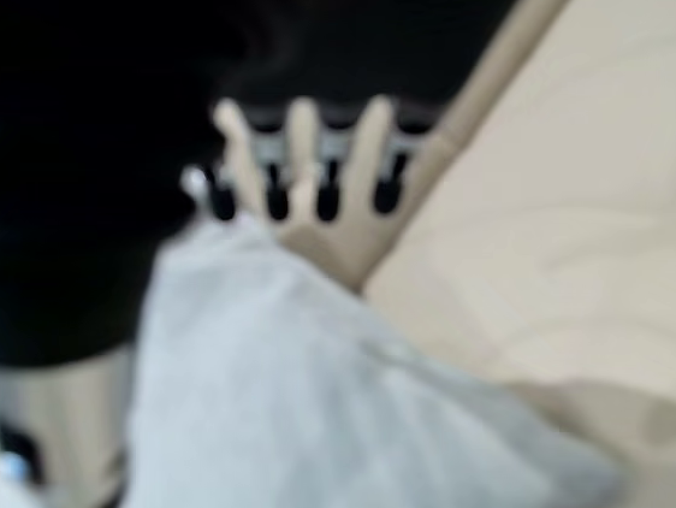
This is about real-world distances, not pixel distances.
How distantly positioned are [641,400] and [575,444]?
0.041m

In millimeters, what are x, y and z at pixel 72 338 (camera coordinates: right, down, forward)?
(-43, 14, 59)

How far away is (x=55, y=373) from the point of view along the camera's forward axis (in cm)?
6.0

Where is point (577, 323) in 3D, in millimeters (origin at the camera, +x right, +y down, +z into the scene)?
(143, 42, 237)

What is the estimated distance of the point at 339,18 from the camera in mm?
69

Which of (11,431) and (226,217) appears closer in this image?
(11,431)

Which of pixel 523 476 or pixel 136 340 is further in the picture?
pixel 523 476

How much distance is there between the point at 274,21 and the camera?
0.062 m

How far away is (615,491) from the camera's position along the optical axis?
167mm

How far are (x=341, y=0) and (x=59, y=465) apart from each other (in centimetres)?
9.9

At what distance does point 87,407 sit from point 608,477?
0.676 ft

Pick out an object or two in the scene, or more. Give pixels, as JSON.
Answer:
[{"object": "cushion", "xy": [341, 438]}]

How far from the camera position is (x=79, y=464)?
2.79 inches

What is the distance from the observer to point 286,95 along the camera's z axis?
84 millimetres

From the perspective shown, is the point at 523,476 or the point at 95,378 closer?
the point at 95,378

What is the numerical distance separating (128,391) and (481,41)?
99 mm

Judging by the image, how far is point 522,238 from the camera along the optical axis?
1.043ft

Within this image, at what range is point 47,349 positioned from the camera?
57 mm
